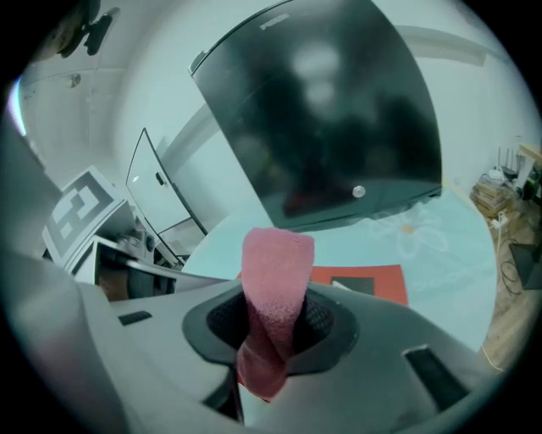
| point column 363, row 226 camera depth | 21.1 cm. |
| point-to-point distance point column 262, row 126–point column 328, row 201 | 17.8 cm. |
| front-most of point column 327, row 104, point column 219, row 101 | Point column 327, row 104. |
